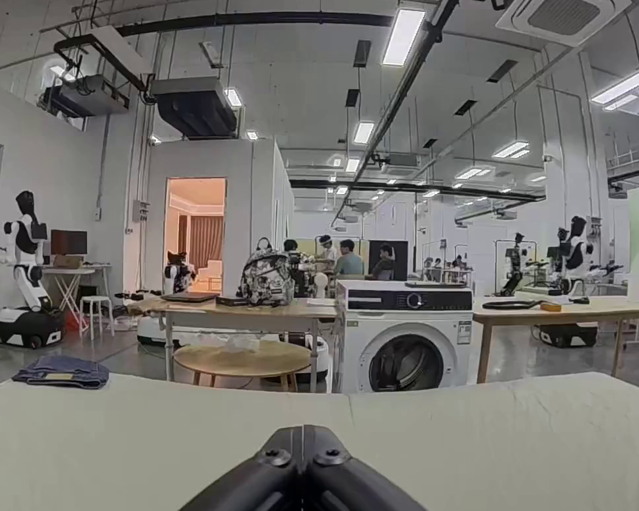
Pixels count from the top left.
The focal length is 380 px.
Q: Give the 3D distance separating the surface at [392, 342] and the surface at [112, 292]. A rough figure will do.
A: 550 cm
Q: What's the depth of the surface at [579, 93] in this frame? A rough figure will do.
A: 590 cm
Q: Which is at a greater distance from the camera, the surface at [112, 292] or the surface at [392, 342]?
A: The surface at [112, 292]
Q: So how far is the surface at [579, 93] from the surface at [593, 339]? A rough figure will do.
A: 507 cm
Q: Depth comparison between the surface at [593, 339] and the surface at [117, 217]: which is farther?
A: The surface at [117, 217]
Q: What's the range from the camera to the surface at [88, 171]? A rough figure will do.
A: 561 cm
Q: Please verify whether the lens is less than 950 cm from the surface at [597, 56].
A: Yes
